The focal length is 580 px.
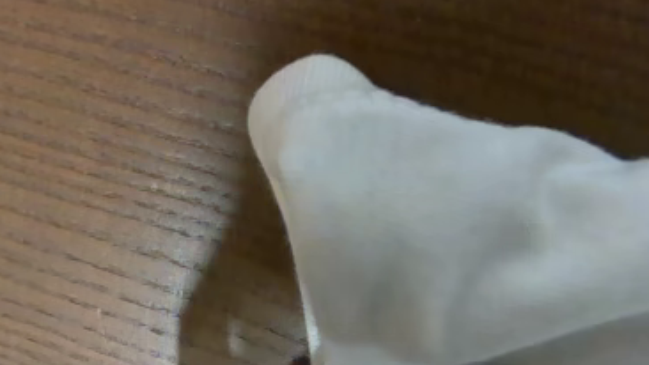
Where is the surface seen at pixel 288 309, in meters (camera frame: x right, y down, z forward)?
(-0.007, 0.022, 0.099)

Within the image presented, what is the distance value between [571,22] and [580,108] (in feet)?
0.040

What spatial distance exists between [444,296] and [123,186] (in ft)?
0.187

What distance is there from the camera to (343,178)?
87 mm

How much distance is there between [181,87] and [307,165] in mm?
26

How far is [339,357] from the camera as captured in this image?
0.092 meters

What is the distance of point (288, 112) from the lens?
0.291ft

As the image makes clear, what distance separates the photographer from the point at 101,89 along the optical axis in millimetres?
96

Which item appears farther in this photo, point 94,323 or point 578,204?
point 94,323

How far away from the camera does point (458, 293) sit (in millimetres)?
87

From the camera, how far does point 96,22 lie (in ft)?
0.308

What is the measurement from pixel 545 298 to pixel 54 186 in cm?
8.4

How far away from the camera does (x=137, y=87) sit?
0.095 metres

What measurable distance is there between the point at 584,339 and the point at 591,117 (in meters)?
0.032

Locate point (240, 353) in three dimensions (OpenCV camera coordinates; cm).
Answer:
(-1.5, 3.1, 10.2)

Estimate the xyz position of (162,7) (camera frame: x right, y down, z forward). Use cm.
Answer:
(-2.6, -2.8, 9.2)

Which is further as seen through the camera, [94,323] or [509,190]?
[94,323]

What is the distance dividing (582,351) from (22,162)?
98 mm

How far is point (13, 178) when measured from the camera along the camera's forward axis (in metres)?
0.101

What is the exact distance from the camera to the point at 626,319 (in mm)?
85
